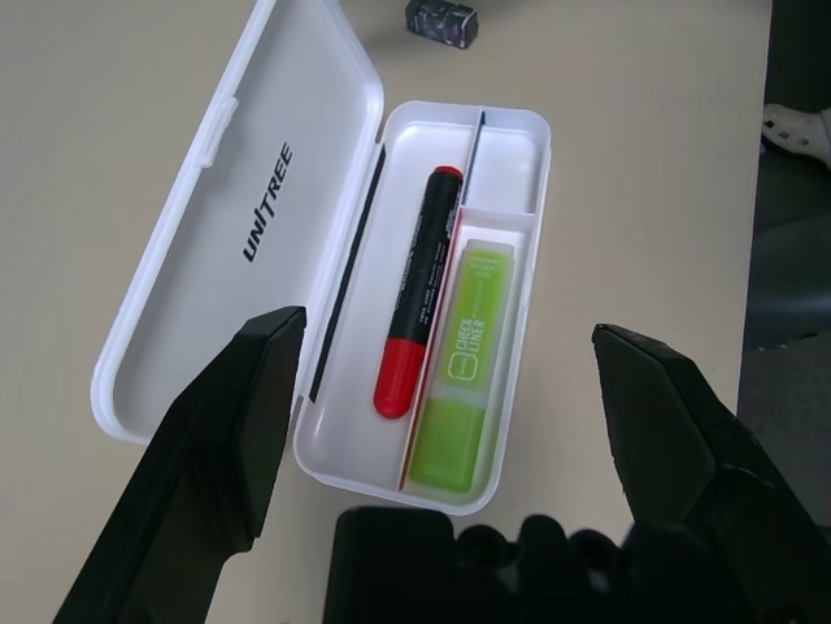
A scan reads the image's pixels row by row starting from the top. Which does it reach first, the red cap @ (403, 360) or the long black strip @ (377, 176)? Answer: The long black strip
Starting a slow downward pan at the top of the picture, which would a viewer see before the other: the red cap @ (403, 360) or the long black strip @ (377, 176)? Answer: The long black strip
